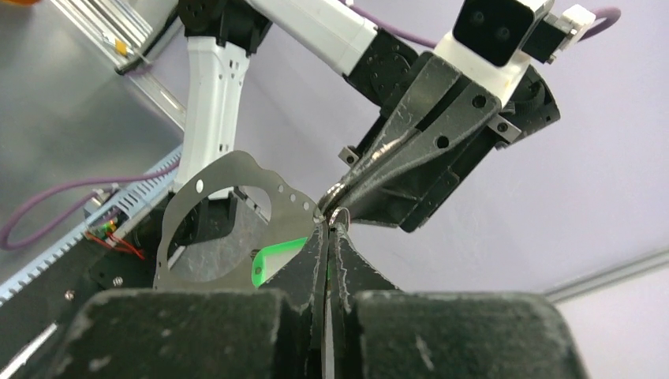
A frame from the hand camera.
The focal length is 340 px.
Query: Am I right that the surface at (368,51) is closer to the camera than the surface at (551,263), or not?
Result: Yes
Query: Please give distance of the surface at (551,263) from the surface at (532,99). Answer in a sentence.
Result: I'd say 72 centimetres.
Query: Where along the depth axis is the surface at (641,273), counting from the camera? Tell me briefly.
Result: Approximately 77 centimetres.
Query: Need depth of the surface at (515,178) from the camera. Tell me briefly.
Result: Close to 72 centimetres.
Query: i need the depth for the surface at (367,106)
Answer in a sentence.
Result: It's roughly 68 centimetres from the lens.
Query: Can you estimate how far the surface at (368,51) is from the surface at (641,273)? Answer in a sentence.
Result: I'd say 87 centimetres.
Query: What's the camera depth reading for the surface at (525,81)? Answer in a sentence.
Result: It's 25 centimetres away.
